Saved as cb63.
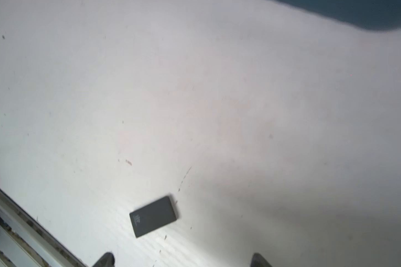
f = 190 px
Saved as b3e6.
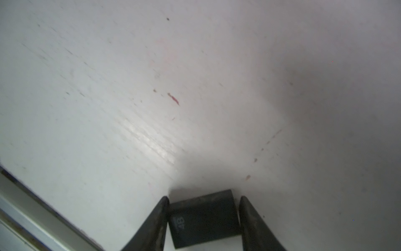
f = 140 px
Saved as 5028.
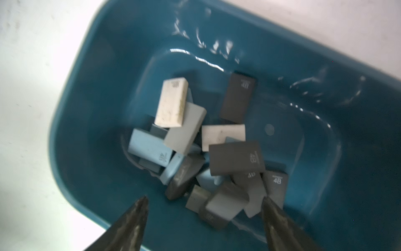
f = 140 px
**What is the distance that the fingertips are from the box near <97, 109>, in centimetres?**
13

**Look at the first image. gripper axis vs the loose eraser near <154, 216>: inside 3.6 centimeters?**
no

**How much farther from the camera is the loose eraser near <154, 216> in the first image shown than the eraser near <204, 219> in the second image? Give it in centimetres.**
10

